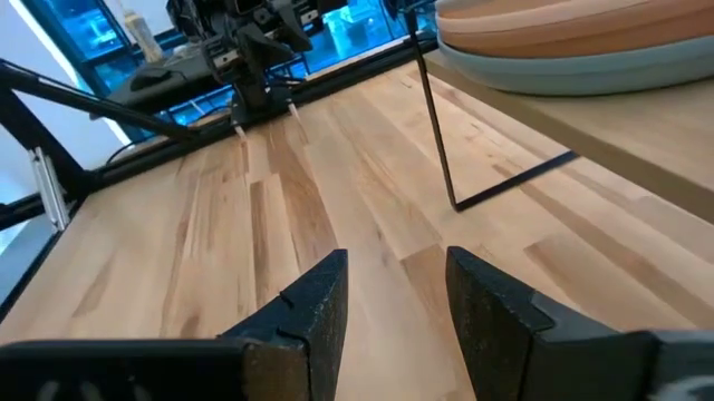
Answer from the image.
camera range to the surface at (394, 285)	30.0 cm
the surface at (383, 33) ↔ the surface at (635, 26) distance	319.4 cm
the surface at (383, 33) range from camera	302.3 cm
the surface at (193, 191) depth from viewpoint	55.0 cm
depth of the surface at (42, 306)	42.5 cm
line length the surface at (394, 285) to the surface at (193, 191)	38.9 cm
